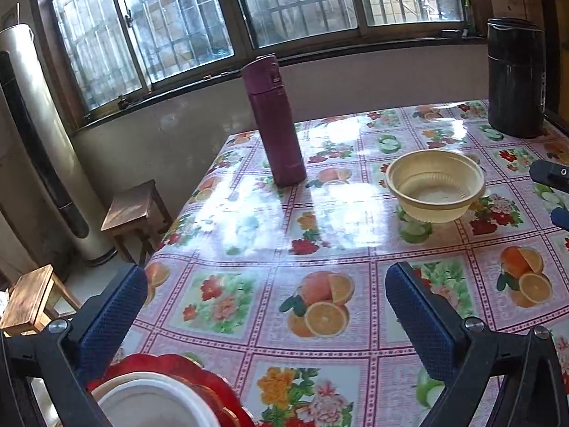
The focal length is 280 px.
1. What's the distance between the maroon thermos seen at (275, 120) and the red scalloped plate seen at (229, 400)? Reply in plain English.
I get 39.3 cm.
2. What's the distance between the tall floor air conditioner seen at (46, 143) and the cream plastic bowl seen at (436, 186)? Reply in plain English.
I get 188.1 cm.
3. how wide would u say the maroon thermos seen at (275, 120) is
Reply in plain English.
About 6.2 cm across.
4. Between the red scalloped plate seen at (229, 400) and the table seen at (326, 230), which is nearer the lens? Reply in plain English.
The nearer one is the red scalloped plate.
